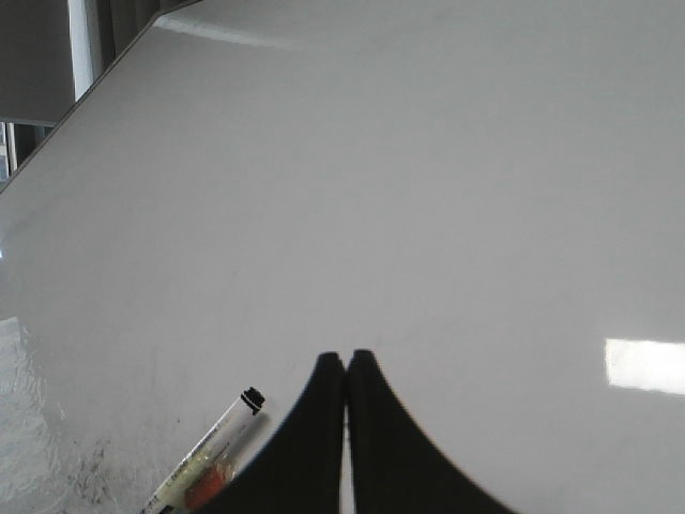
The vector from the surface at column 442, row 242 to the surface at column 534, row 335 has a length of 3.6 inches.
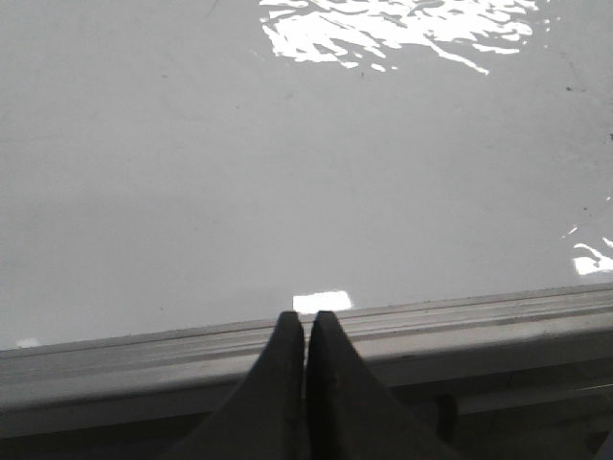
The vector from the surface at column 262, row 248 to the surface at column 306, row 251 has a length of 0.6 inches.
